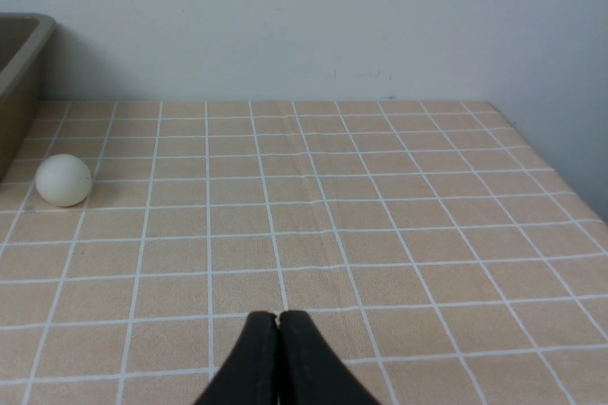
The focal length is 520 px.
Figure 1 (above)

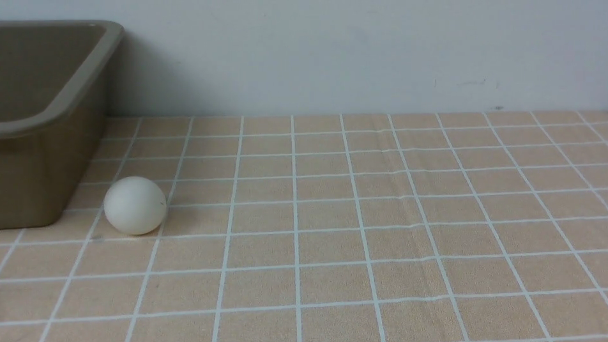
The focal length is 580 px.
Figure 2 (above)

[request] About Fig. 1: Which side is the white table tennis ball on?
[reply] left
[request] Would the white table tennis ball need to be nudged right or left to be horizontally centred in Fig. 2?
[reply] right
